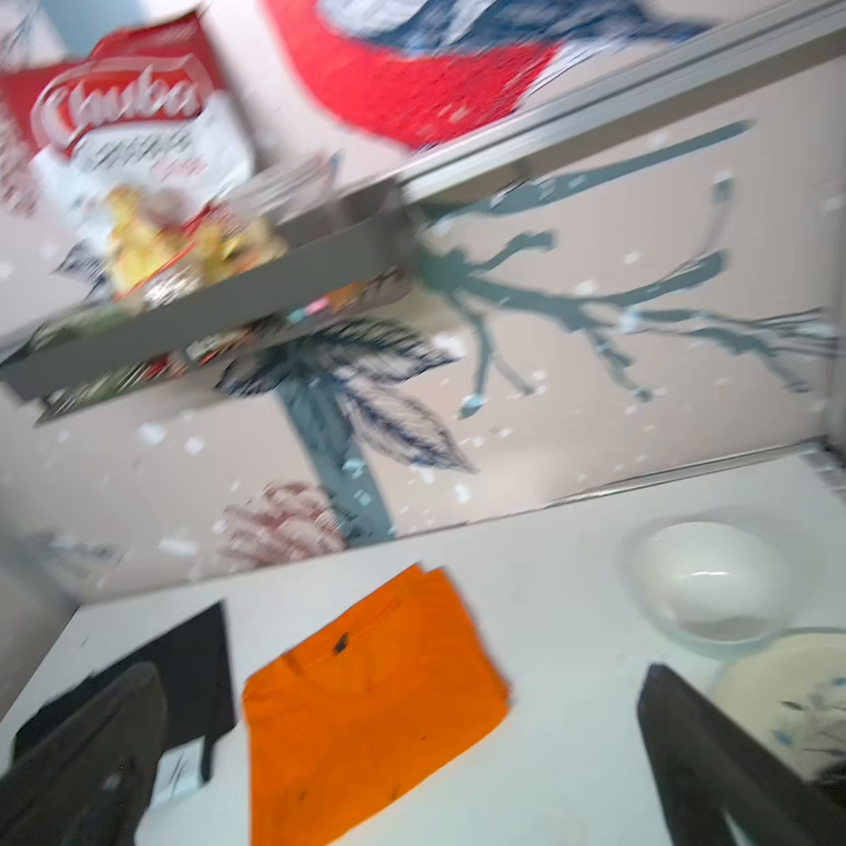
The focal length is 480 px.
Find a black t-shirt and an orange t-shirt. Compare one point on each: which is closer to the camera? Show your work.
Black t-shirt: at (187, 656), depth ≈ 63.2 cm
Orange t-shirt: at (390, 691), depth ≈ 50.4 cm
Depths: 50.4 < 63.2
Answer: orange t-shirt
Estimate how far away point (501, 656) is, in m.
0.50
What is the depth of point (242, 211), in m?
0.45
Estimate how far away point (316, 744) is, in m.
0.48
